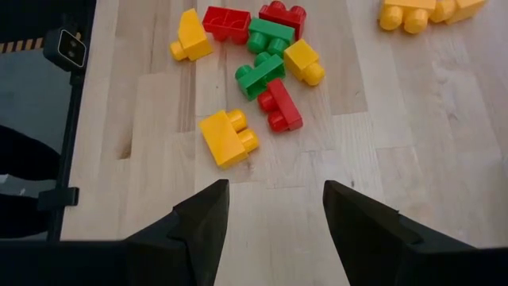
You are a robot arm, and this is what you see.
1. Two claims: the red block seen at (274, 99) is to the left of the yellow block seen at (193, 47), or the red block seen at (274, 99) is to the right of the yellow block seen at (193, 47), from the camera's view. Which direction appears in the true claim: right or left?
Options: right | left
right
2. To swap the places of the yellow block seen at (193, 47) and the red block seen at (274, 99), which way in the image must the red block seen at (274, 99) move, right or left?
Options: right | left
left
